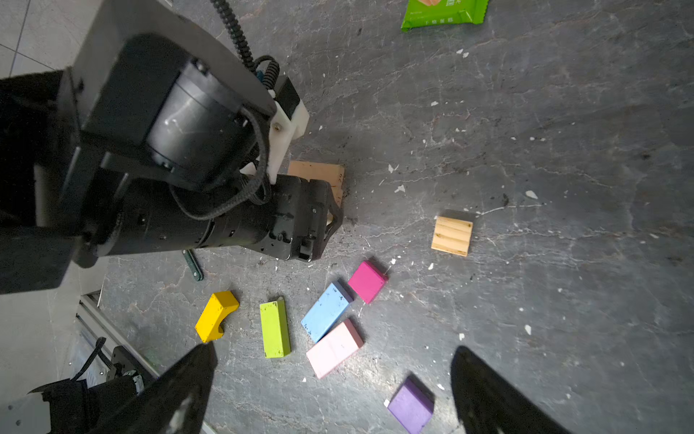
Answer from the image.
**If the yellow block at (x=222, y=303) were turned to face the purple block at (x=410, y=405), would it be facing to the right or left in the photo?**
right

**Which way would a fan aimed from the yellow block at (x=222, y=303) at the purple block at (x=410, y=405) push the air, right or left as seen by the camera?**
right

**If the yellow block at (x=222, y=303) were picked up and set down right beside the purple block at (x=410, y=405), would it have moved mostly away from the camera or toward the camera?**
toward the camera

**Working up from the photo's lower edge, would the purple block at (x=410, y=405) be met later than the light blue block at (x=333, y=302)?**
no

